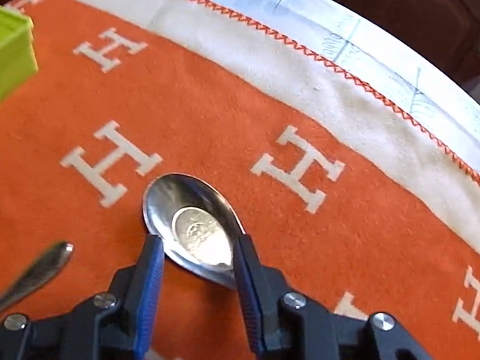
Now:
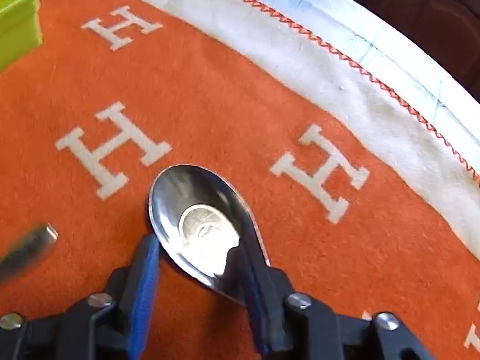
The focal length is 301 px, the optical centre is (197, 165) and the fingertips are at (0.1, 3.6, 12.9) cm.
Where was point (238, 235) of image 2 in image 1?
[224, 230]
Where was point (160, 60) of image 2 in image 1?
[147, 78]
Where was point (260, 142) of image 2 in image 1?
[241, 146]
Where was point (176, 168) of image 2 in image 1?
[165, 178]
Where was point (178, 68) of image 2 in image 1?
[164, 84]
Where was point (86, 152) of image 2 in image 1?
[88, 168]
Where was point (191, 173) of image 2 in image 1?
[177, 182]
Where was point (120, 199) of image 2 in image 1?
[121, 207]
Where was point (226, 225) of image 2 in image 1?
[213, 222]
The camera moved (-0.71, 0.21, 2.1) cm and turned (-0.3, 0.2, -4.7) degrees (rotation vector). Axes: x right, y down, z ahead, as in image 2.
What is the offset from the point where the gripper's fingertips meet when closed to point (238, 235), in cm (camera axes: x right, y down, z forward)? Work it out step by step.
Match in image 1: (224, 230)
Lens distortion: small
With the camera's turn undone = (224, 230) rotated by (0.3, -0.2, 4.7) degrees = (218, 230)
Disparity in x = 218 - 238 = -20 px
Pixels from centre = 218 - 197 = 21 px
Depth = (focal length * move right - pixels from centre * move ahead) / disparity = (301 * (-0.71) - 21 * 2.1) / (-20) = (-213.71 - 44.1) / (-20) = -257.81 / (-20) = 12.9 cm
Right of the camera = (x - centre x) * depth / focal length = (238 - 197) * 12.9 / 301 = 1.8 cm
Down from the camera = (y - centre y) * depth / focal length = (235 - 165) * 12.9 / 301 = 3.0 cm
Offset = (right, down, depth) - fingertips = (1.8, 3.0, 12.9) - (0.1, 3.6, 12.9) = (1.7, -0.6, 0.0) cm
Between the fingers? yes
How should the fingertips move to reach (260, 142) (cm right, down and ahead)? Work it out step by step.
Match in image 1: (241, 146)
Lens distortion: small
With the camera's turn undone = (241, 146) rotated by (0.3, -0.2, 4.7) degrees = (241, 148)
Disparity in x = 241 - 260 = -19 px
Pixels from centre = 241 - 197 = 44 px
Depth = (focal length * move right - pixels from centre * move ahead) / disparity = (301 * (-0.71) - 44 * 2.1) / (-19) = (-213.71 - 92.4) / (-19) = -306.11 / (-19) = 16.1 cm
Right of the camera = (x - centre x) * depth / focal length = (260 - 197) * 16.1 / 301 = 3.4 cm
Down from the camera = (y - centre y) * depth / focal length = (142 - 165) * 16.1 / 301 = -1.2 cm
Offset = (right, down, depth) - fingertips = (3.4, -1.2, 16.1) - (0.1, 3.6, 12.9) = (3.3, -4.8, 3.2) cm
Between the fingers? no
